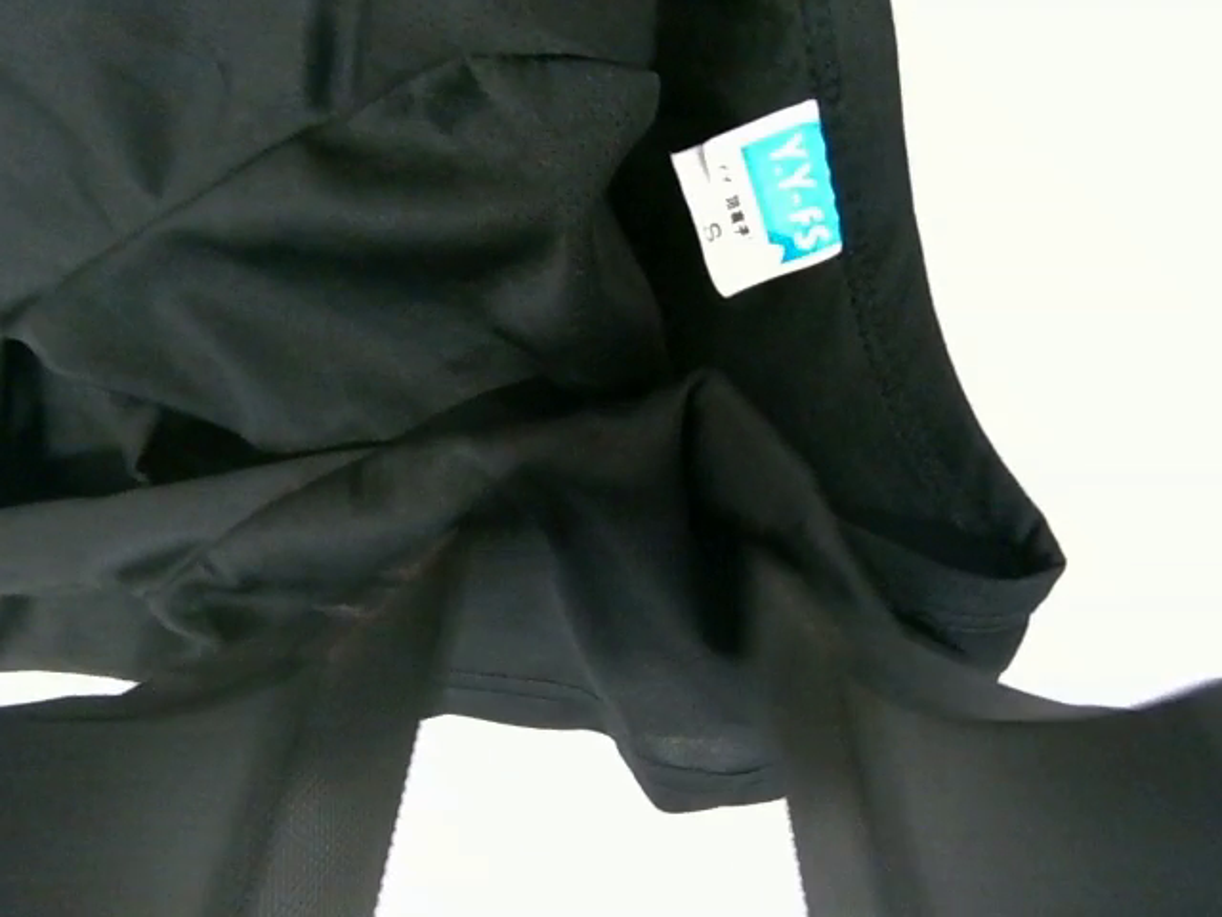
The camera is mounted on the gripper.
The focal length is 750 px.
the collar label at pixel (x=760, y=197) how wide -> about 0.025 m
From where this photo was taken, how far away is the collar label at pixel (x=760, y=197)? -> about 0.129 m
